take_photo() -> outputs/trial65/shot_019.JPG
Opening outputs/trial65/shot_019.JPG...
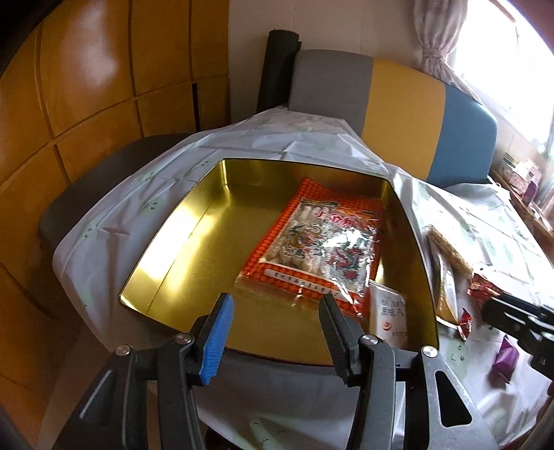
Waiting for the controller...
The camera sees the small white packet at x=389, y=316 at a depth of 17 centimeters.
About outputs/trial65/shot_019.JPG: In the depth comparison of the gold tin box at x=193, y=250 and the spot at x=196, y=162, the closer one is the gold tin box at x=193, y=250.
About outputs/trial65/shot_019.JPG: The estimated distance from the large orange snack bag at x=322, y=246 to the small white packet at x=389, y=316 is 11 centimeters.
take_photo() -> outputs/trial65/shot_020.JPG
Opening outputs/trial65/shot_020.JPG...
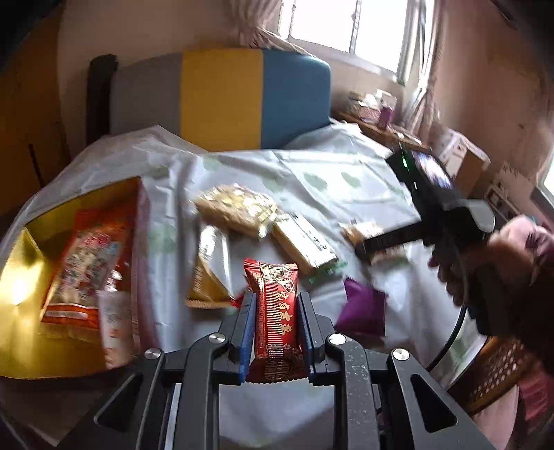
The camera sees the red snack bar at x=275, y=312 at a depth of 10 centimeters.
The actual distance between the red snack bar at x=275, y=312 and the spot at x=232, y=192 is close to 23 centimeters.
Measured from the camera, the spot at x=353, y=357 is 6 centimeters away.
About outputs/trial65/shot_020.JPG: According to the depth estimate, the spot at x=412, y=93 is 114 centimeters from the camera.
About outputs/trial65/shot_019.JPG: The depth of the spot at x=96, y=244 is 25 centimeters.
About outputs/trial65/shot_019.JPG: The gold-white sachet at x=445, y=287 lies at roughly 20 centimeters from the camera.
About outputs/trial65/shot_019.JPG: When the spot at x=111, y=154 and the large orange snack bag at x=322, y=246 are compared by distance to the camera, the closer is the large orange snack bag at x=322, y=246.
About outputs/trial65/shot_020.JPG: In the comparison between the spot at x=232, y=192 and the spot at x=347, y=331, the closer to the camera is the spot at x=347, y=331.
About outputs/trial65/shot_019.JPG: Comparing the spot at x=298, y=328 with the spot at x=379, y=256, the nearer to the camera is the spot at x=298, y=328.
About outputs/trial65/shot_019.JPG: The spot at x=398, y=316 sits 16 centimeters from the camera.
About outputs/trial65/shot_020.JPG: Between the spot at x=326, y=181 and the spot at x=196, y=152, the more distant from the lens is the spot at x=196, y=152.
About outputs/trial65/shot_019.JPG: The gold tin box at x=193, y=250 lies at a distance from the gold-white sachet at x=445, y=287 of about 32 centimeters.
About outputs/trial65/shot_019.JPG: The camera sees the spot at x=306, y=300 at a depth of 20 centimeters.
